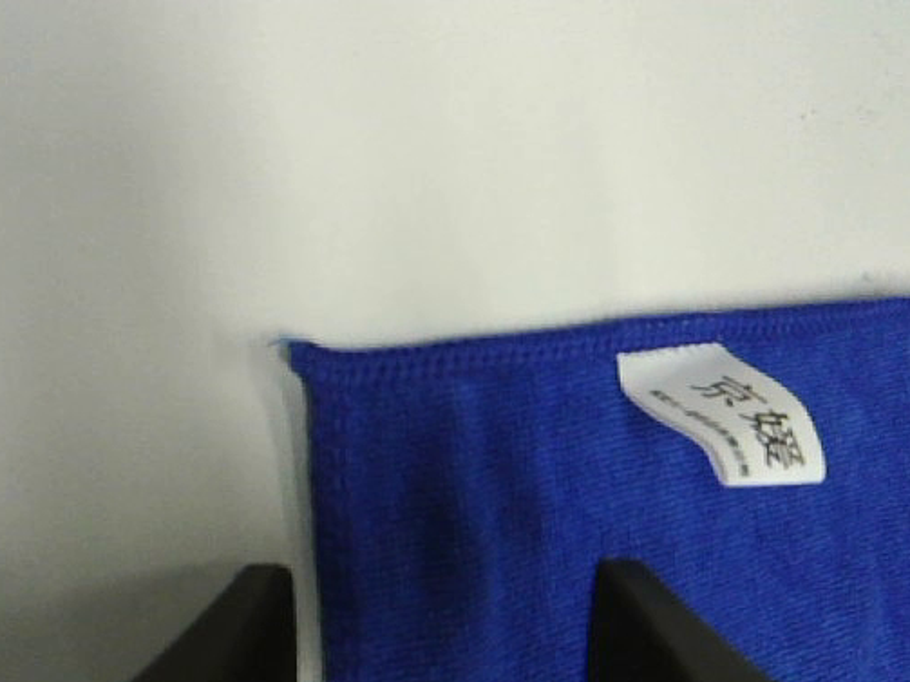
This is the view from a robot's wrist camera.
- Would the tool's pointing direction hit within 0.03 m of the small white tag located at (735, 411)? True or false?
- False
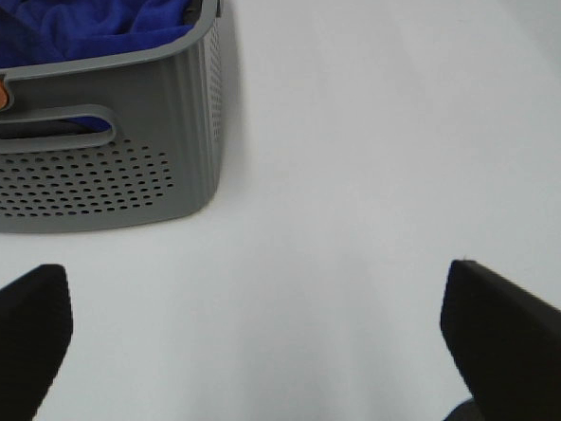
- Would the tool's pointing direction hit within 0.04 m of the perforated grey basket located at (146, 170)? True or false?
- False
